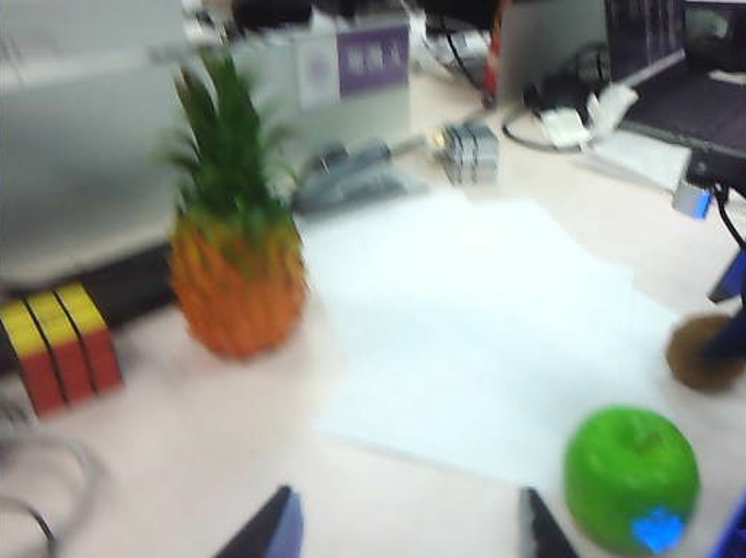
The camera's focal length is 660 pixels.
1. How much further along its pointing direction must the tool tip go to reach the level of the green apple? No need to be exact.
19cm forward.
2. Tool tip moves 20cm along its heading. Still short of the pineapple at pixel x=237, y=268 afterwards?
Yes.
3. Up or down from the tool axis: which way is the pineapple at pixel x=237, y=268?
Down.
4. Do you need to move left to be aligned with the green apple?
No.
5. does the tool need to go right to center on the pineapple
No.
